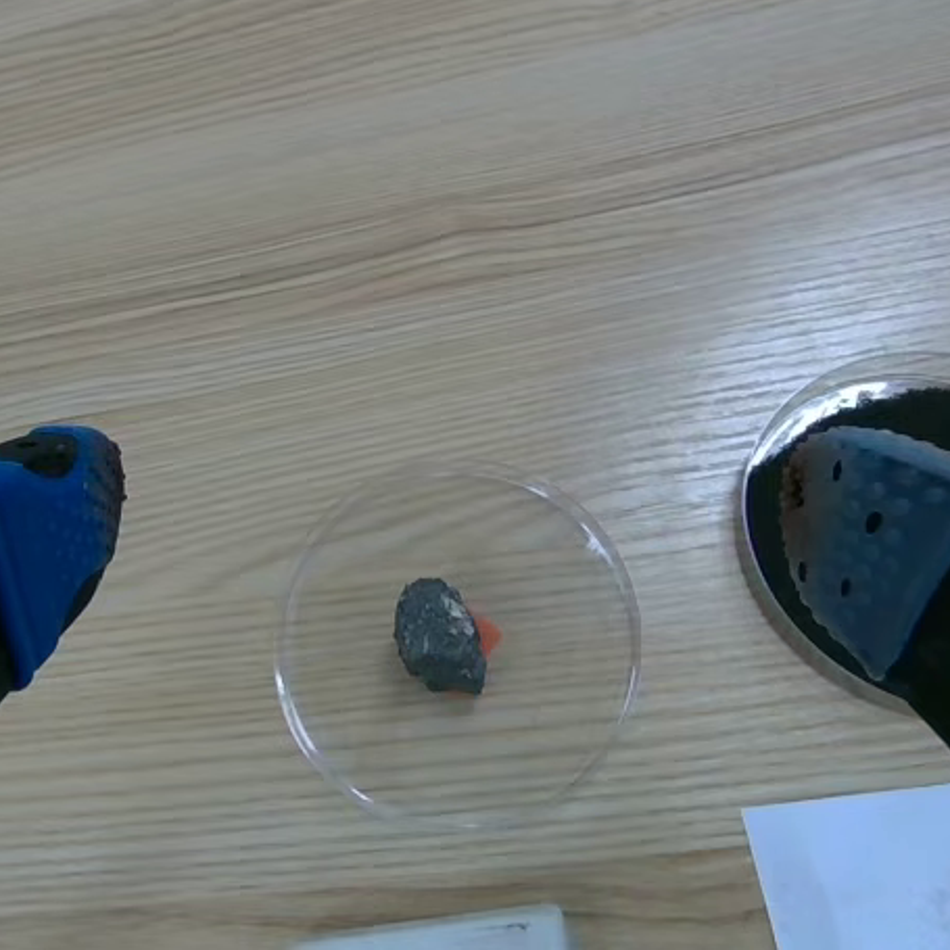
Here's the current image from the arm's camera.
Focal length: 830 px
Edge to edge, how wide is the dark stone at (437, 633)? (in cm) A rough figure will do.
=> 2 centimetres
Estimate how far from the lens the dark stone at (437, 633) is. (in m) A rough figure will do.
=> 0.19 metres
